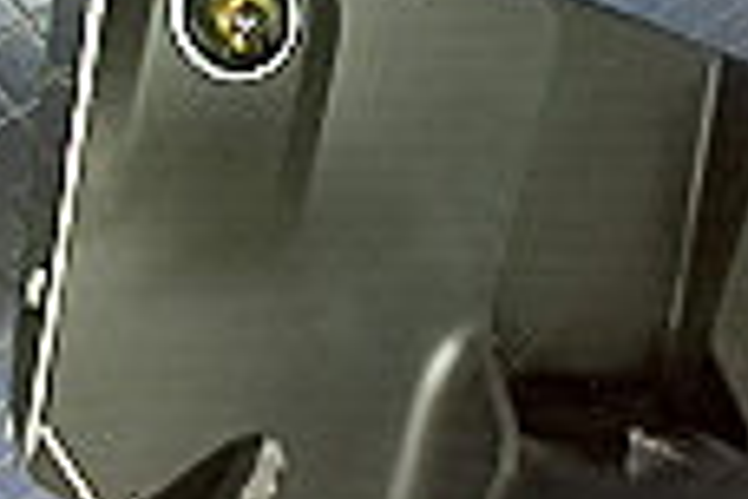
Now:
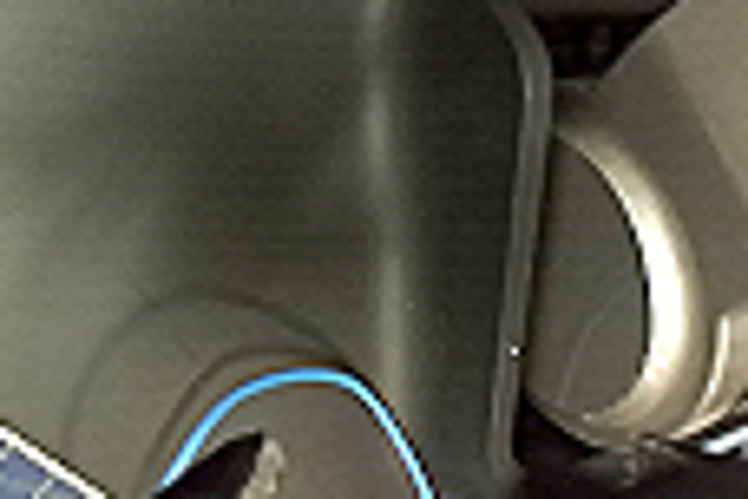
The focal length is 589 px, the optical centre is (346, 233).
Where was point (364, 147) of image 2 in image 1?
[402, 443]
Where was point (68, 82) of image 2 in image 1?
[262, 385]
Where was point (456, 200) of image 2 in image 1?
[448, 492]
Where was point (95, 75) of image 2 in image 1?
[276, 384]
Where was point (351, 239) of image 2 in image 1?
[378, 493]
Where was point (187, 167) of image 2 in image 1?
[303, 437]
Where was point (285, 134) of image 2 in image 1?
[362, 428]
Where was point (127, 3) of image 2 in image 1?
[306, 351]
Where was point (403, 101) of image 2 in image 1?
[433, 425]
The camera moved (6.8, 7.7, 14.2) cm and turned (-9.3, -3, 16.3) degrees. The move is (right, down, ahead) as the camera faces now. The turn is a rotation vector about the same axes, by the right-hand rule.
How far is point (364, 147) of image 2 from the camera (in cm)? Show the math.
Match in image 1: (402, 443)
Lens distortion: small
Without the rotation = (402, 443) rotated by (9.3, 3, -16.3) degrees = (472, 316)
Shift in y = 316 - 147 = 169 px
Pixels from centre = 316 - 233 = 83 px
Depth = (focal length * move down - pixels from centre * move ahead) / shift = (589 * 7.7 - 83 * 14.2) / 169 = (4535.3 - 1178.6) / 169 = 3356.7 / 169 = 19.9 cm
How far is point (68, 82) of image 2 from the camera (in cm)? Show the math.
Match in image 1: (262, 385)
Lens distortion: small
Without the rotation = (262, 385) rotated by (9.3, 3, -16.3) degrees = (326, 299)
Shift in x = 326 - 68 = 258 px
Pixels from centre = 326 - 346 = -20 px
Depth = (focal length * move right - pixels from centre * move ahead) / shift = (589 * 6.8 - (-20) * 14.2) / 258 = (4005.2 - (-284)) / 258 = 4289.2 / 258 = 16.6 cm
